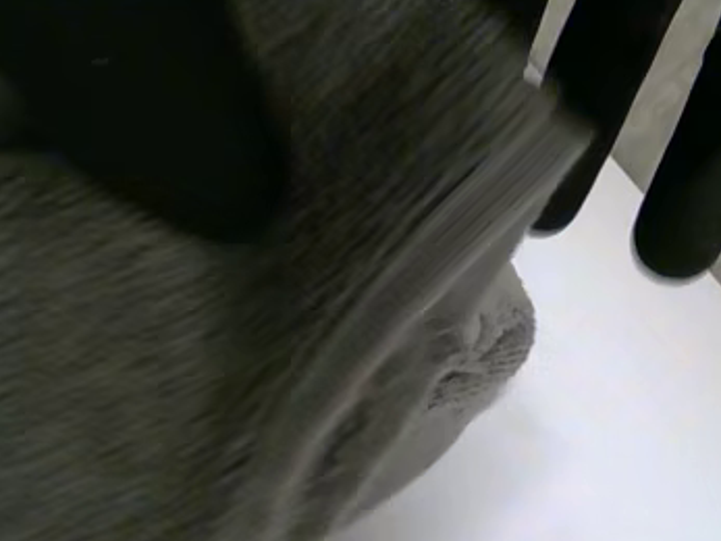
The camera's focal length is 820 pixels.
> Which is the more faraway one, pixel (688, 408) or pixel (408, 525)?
pixel (688, 408)
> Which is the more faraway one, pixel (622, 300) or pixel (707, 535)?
pixel (622, 300)
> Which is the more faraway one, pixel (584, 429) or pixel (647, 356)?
pixel (647, 356)
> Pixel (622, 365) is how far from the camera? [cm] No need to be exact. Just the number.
45
